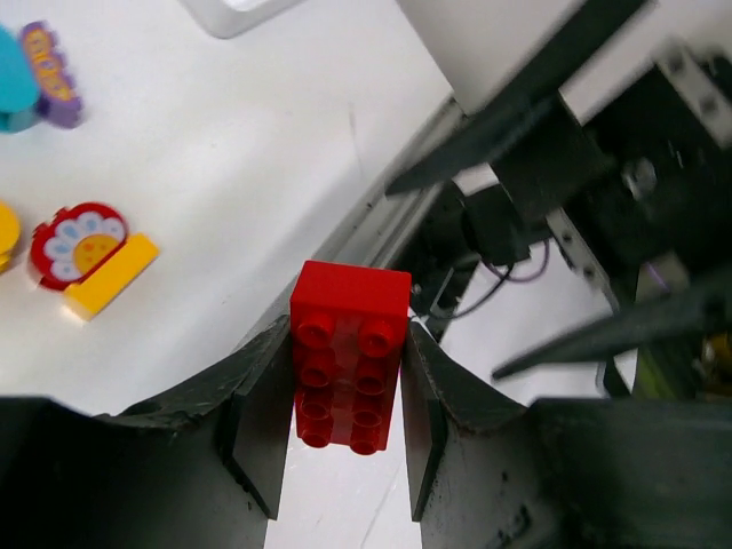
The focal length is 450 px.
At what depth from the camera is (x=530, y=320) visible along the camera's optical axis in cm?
69.0

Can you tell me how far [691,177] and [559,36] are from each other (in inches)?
3.12

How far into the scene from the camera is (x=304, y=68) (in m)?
0.494

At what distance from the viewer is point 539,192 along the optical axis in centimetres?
22.7

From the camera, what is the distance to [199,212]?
38.1 centimetres

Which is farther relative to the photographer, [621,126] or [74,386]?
[74,386]

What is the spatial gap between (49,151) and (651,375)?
12.599 ft

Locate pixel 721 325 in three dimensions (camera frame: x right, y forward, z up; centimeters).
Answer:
(13.1, 16.4, -1.7)

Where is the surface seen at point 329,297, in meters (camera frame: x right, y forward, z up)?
(-0.010, 0.122, -0.005)

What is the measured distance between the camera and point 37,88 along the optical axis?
292 mm

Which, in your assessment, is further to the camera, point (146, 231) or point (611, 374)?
point (611, 374)

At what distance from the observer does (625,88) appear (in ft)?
0.647

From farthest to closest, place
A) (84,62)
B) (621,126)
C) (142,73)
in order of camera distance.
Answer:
1. (142,73)
2. (84,62)
3. (621,126)

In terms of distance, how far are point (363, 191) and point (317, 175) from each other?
0.063 metres

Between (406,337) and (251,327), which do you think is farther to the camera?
(251,327)

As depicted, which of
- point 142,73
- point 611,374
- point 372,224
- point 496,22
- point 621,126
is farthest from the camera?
point 611,374

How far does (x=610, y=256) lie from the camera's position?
0.221 metres

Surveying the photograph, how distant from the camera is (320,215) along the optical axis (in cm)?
46.7

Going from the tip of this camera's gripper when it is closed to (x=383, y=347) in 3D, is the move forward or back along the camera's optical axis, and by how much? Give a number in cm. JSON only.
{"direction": "back", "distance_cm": 2.7}

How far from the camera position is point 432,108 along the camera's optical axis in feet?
2.093

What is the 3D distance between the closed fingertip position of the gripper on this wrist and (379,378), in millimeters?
58

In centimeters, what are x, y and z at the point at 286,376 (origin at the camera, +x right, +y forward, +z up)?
(-1.6, 9.3, -2.0)

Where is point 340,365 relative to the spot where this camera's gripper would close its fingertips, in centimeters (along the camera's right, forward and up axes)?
(-0.1, -2.9, -0.7)

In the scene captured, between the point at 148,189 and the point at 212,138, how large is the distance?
0.261ft

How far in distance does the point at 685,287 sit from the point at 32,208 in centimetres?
37.8

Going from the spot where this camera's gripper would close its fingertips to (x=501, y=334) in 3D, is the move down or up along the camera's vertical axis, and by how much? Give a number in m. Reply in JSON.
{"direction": "down", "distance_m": 0.062}

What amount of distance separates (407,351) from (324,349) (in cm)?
2.6
